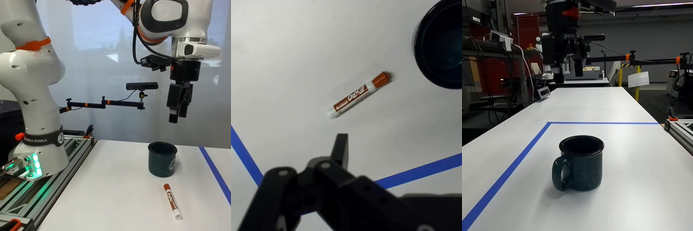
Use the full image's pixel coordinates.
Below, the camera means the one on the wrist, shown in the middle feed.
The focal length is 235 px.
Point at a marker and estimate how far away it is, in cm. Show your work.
Location: (359, 95)
Opposite edges: (327, 115), (390, 74)
Apparent size = √((390 - 327)² + (115 - 74)²) = 75 px
Actual size ≈ 12.6 cm
Depth = focal length · actual size / apparent size = 235 · 12.6 / 75 = 39.5 cm
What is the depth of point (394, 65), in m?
0.37
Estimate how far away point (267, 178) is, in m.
0.10
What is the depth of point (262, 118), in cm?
41.8
